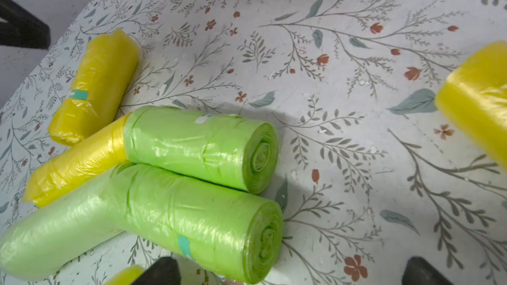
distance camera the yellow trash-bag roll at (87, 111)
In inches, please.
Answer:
11.2in
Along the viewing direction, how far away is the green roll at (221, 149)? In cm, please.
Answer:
17.5cm
